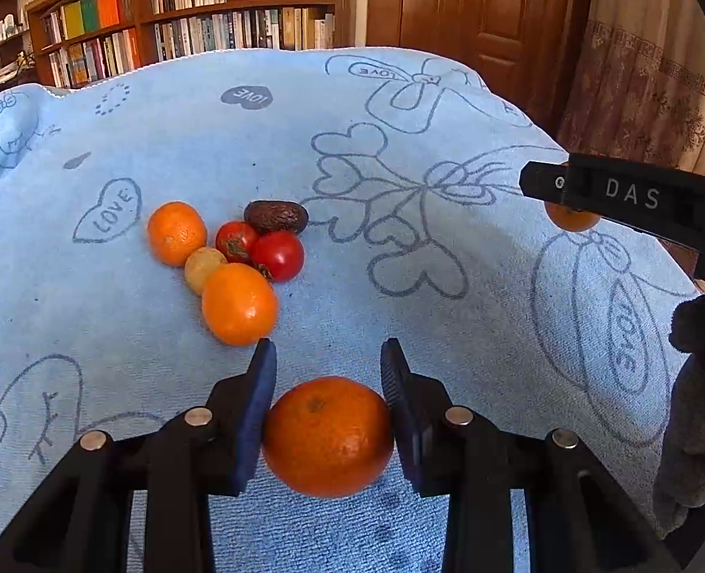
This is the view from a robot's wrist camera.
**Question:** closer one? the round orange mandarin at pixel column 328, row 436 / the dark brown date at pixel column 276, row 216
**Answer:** the round orange mandarin

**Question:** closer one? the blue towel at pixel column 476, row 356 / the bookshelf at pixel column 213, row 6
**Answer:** the blue towel

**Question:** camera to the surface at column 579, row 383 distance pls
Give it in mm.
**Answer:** 170 mm

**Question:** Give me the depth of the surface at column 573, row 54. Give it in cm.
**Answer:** 95.6 cm

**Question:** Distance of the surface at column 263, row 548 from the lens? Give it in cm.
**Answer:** 10.8 cm

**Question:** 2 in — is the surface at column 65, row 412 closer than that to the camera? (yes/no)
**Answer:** no

